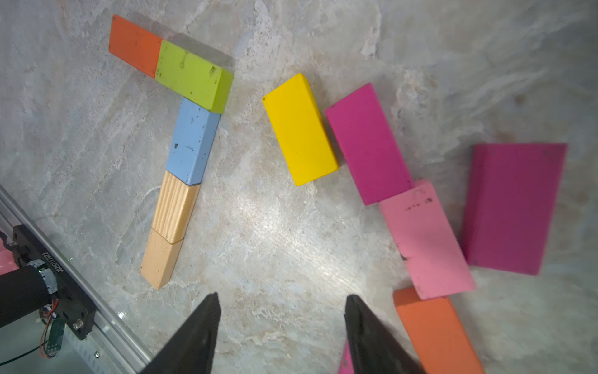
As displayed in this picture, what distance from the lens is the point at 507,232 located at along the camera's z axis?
10.5cm

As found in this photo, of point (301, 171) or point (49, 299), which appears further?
point (49, 299)

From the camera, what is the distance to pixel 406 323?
0.423 ft

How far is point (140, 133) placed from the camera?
8.22 inches

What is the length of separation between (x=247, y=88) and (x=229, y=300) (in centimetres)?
17.9

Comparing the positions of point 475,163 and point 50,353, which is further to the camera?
point 50,353

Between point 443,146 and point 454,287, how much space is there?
75 mm

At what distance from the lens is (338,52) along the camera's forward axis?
13.5 centimetres

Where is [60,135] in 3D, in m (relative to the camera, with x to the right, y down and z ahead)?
(-0.279, -0.060, 0.259)

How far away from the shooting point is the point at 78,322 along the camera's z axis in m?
0.293

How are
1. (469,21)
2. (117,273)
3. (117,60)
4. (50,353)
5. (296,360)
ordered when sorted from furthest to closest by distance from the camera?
(50,353) > (117,273) > (117,60) > (296,360) > (469,21)

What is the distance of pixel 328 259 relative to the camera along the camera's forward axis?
158 mm

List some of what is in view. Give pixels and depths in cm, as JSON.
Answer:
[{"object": "green block", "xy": [194, 76], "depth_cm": 15.9}, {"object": "desk", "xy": [291, 243], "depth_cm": 16.7}, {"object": "blue block", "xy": [192, 141], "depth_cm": 17.0}, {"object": "orange block", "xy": [134, 45], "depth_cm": 17.5}]

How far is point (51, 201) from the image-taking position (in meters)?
0.292

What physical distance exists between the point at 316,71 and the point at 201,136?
0.322ft

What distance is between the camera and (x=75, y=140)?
0.249m

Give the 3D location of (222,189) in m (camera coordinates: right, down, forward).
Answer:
(-0.055, 0.002, 0.184)

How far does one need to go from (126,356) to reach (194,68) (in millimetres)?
352
